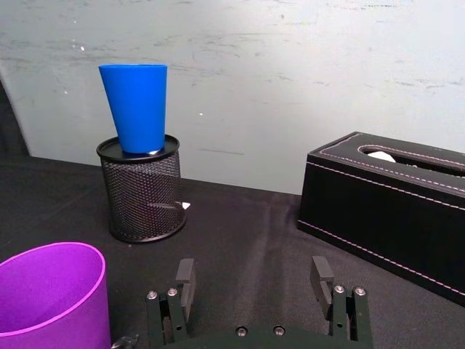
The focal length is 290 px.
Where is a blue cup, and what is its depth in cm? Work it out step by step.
Pixel: (136, 108)
Endpoints: (110, 109), (165, 109)
Size in pixels = 165 - 110 = 55 px
Physical size ≈ 5.1 cm
Depth = focal length × physical size / size in pixels = 290 × 5.1 / 55 = 26.9 cm
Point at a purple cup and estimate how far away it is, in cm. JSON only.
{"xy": [51, 297], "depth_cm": 18.2}
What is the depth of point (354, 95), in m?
0.58
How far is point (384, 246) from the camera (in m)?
0.28
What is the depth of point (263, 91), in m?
0.63
